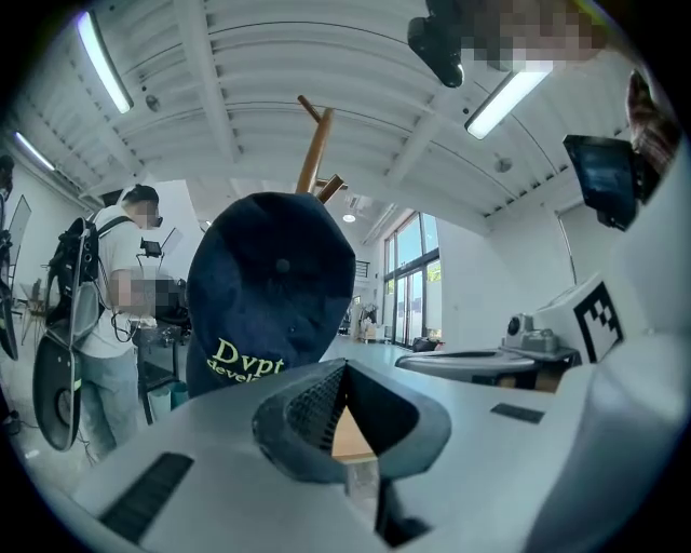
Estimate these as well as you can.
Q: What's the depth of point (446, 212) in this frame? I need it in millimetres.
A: 1905
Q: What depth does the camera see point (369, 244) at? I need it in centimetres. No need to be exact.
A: 502
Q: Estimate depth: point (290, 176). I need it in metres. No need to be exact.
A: 1.57
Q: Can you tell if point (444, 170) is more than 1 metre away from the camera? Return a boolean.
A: True
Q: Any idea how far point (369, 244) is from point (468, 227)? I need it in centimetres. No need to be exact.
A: 320
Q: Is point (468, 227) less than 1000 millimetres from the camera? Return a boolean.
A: False
